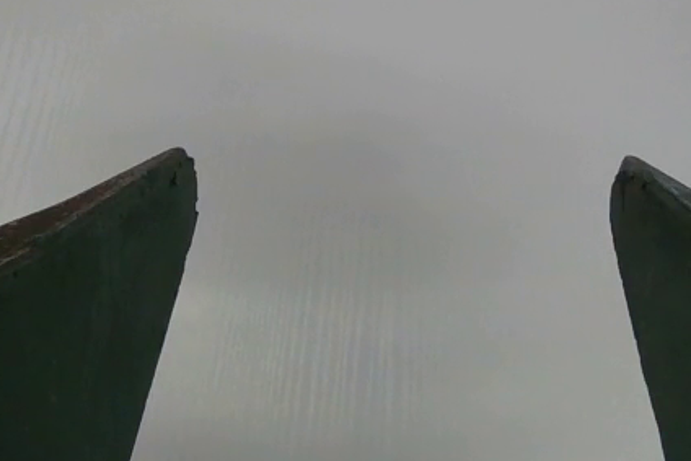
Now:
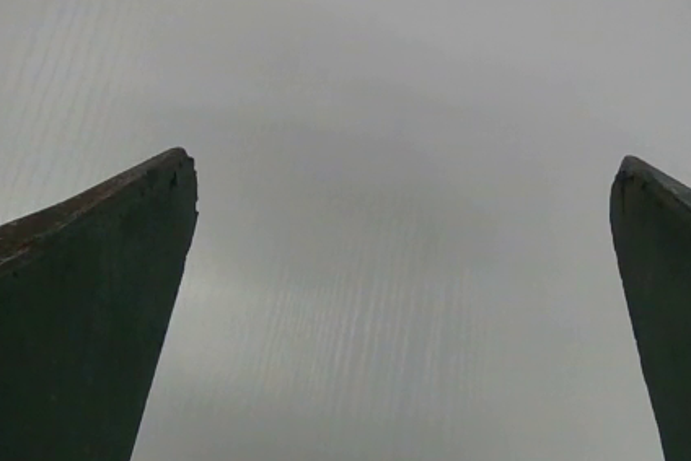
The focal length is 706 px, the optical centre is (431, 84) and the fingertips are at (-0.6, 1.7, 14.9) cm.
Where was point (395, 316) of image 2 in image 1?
[366, 319]
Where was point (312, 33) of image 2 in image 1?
[251, 40]
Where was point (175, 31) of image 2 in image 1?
[111, 45]
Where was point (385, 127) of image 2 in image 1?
[335, 133]
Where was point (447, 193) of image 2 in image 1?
[405, 197]
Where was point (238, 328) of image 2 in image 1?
[209, 337]
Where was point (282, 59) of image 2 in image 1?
[224, 68]
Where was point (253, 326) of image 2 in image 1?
[224, 334]
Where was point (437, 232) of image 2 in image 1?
[399, 236]
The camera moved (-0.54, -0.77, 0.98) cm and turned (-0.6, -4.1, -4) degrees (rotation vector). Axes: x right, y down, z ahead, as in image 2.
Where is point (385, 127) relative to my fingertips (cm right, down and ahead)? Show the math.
Same point in image 1: (335, 133)
Lens distortion: small
With the camera's turn undone = (335, 133) rotated by (0.6, 4.1, 4) degrees = (383, 120)
Shift in y = 120 - 127 = -7 px, too small to triangulate
Depth by eye ≈ 35.9 cm
Right of the camera = (x - centre x) × depth / focal length = (385 - 431) × 35.9 / 706 = -2.3 cm
Down from the camera = (y - centre y) × depth / focal length = (127 - 84) × 35.9 / 706 = 2.2 cm
From the fingertips = (right, down, depth) - fingertips = (-2.3, 2.2, 35.9) - (-0.6, 1.7, 14.9) = (-1.7, 0.5, 21.0) cm
Between the fingers? no
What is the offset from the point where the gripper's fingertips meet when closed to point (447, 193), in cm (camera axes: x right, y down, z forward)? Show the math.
Same point in image 1: (405, 197)
Lens distortion: small
With the camera's turn undone = (405, 197) rotated by (0.6, 4.1, 4) degrees = (448, 189)
Shift in y = 189 - 193 = -4 px, too small to triangulate
Depth by eye ≈ 35.8 cm
Right of the camera = (x - centre x) × depth / focal length = (447 - 431) × 35.8 / 706 = 0.8 cm
Down from the camera = (y - centre y) × depth / focal length = (193 - 84) × 35.8 / 706 = 5.5 cm
From the fingertips = (right, down, depth) - fingertips = (0.8, 5.5, 35.8) - (-0.6, 1.7, 14.9) = (1.4, 3.8, 20.9) cm
Between the fingers? no
